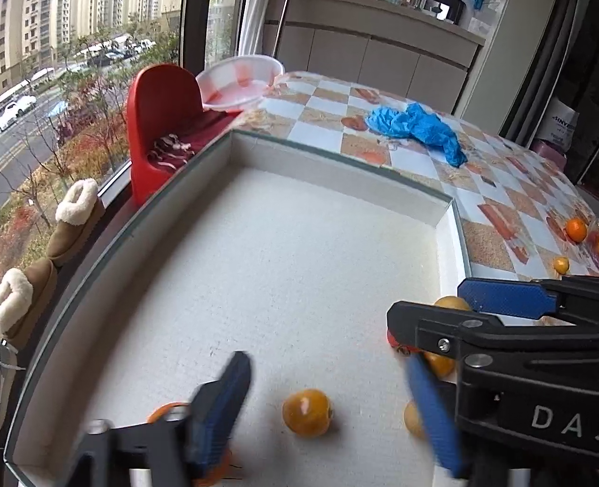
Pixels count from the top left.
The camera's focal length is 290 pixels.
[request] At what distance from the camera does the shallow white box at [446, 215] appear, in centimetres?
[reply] 22.7 centimetres
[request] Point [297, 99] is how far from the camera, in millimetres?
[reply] 432 millimetres
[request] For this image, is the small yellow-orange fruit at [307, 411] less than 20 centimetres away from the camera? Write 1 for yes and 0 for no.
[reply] 1
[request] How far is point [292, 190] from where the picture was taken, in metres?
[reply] 0.247 metres
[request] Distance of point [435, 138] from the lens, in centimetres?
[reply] 36.5 centimetres
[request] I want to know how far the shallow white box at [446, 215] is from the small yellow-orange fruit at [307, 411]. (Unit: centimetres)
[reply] 19.8 centimetres
